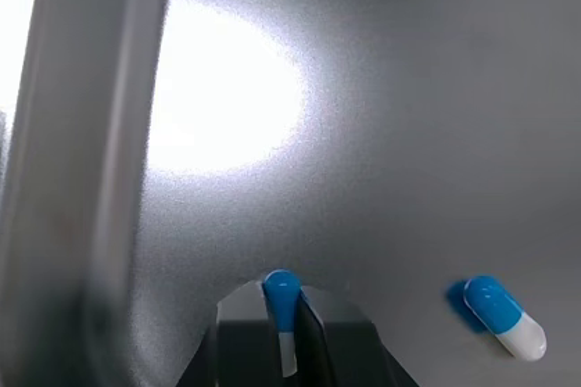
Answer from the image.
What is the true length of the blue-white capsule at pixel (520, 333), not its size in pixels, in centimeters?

Around 2.1 centimeters, longest side.

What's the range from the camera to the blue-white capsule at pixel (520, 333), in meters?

Somewhere near 0.107 meters.

